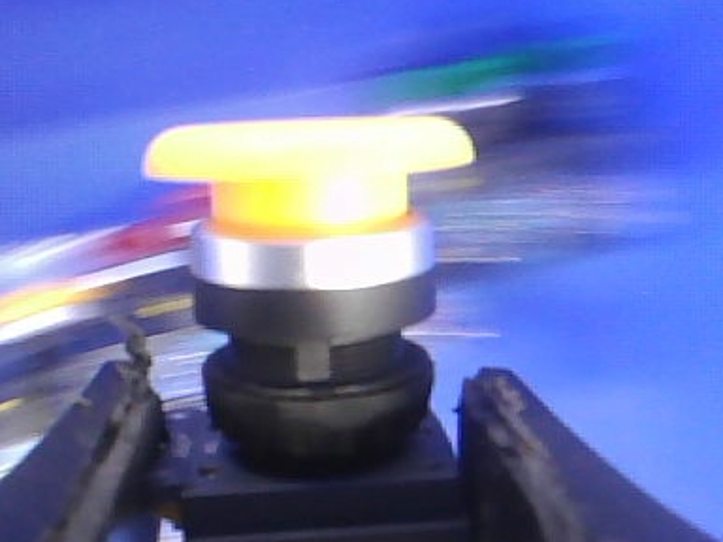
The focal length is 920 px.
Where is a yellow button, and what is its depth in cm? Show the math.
Location: (309, 175)
Edge pixels: (307, 119), (311, 233)
Apparent size = √((311 - 307)² + (233 - 119)²) = 114 px
Physical size ≈ 1.2 cm
Distance = focal length · physical size / apparent size = 920 · 1.2 / 114 = 9.7 cm
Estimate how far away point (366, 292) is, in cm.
9.6
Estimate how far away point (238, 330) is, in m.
0.099
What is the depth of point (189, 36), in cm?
33.0
